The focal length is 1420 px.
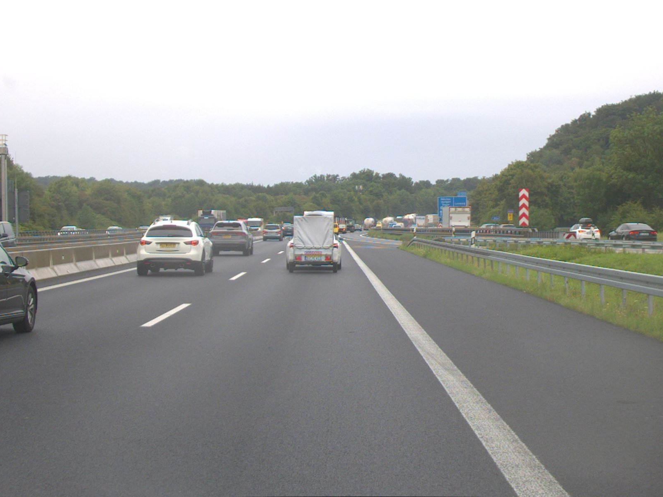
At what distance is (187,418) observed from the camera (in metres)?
11.0

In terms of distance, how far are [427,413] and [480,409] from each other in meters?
0.52

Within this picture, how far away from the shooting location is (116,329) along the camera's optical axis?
2017cm

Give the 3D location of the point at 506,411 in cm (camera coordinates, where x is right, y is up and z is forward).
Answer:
(144, -133, 1166)

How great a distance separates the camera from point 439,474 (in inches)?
342

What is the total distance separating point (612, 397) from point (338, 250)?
31.3m

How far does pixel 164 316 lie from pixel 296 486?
49.6 ft

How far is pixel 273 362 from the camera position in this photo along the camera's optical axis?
15868 mm

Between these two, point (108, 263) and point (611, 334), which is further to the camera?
point (108, 263)

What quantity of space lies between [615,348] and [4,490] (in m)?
10.9

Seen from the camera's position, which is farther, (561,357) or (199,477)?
(561,357)

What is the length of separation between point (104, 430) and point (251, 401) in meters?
1.90

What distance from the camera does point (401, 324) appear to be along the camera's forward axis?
21.6 meters

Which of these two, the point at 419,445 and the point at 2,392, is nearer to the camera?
the point at 419,445

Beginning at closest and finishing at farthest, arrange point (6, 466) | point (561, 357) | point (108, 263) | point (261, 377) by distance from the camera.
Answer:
point (6, 466)
point (261, 377)
point (561, 357)
point (108, 263)

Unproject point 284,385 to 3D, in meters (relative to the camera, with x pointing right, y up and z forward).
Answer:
(-0.43, -1.27, 13.25)

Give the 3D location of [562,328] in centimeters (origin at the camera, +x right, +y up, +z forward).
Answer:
(338, -117, 2080)

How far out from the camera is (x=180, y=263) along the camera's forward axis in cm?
4051

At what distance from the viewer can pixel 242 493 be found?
8.11 m

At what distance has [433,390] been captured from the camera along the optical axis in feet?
42.9

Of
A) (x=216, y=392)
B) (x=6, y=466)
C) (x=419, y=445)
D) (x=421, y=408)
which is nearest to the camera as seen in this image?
(x=6, y=466)

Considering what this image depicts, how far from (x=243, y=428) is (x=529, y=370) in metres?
5.05

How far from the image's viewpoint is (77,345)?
694 inches
